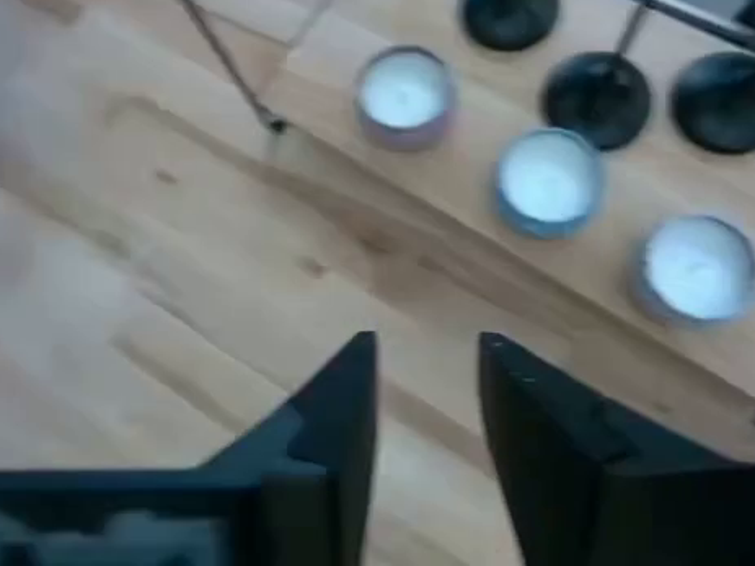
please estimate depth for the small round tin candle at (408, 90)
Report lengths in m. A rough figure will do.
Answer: 0.34 m, roughly.
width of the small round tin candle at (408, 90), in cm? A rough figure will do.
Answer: 6 cm or so.
